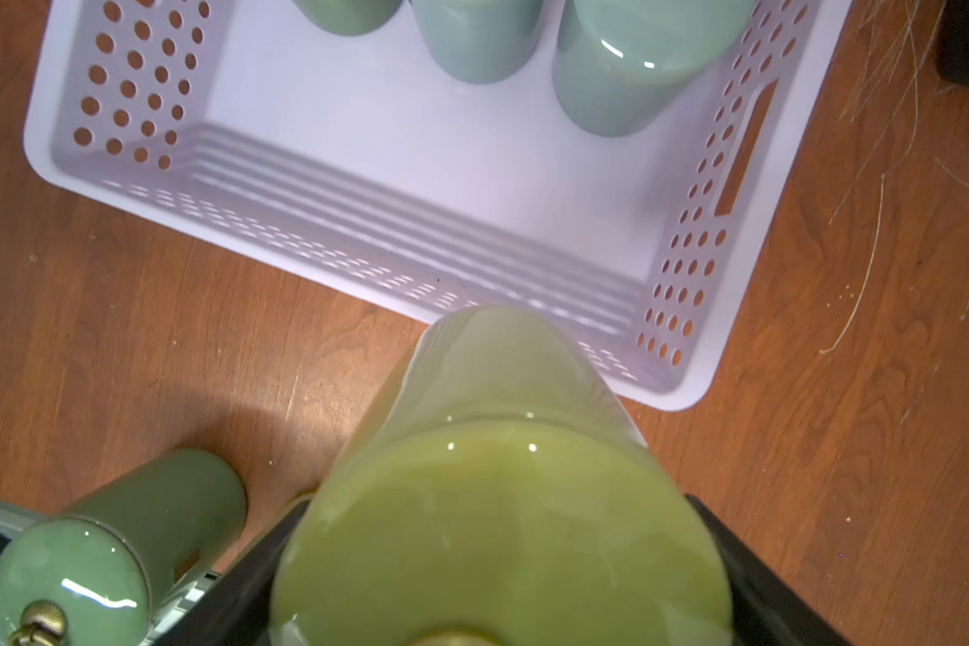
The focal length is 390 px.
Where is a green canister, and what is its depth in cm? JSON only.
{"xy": [95, 568], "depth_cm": 18.9}
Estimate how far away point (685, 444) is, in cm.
26.9
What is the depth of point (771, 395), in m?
0.265
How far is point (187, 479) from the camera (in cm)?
24.4
